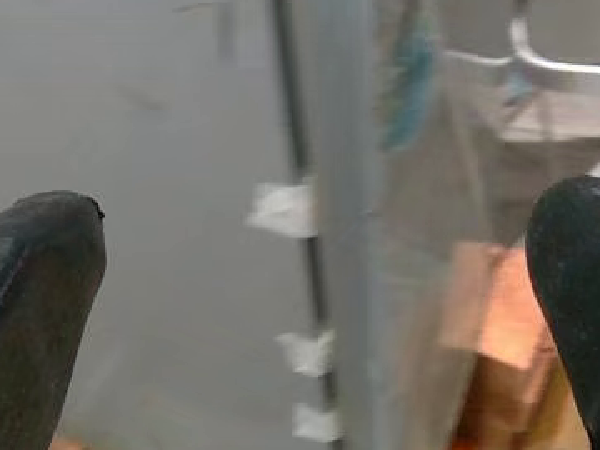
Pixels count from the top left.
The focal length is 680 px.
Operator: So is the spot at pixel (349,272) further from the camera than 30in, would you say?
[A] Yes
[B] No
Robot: [B]
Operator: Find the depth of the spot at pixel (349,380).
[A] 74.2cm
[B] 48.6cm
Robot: [B]
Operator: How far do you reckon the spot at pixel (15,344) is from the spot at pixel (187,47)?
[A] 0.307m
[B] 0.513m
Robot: [A]
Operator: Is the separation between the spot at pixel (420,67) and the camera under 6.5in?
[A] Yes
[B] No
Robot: [B]
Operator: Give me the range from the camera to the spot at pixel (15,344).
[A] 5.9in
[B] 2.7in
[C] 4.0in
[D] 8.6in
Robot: [B]
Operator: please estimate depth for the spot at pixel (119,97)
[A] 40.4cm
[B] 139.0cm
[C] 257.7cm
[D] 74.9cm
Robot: [A]
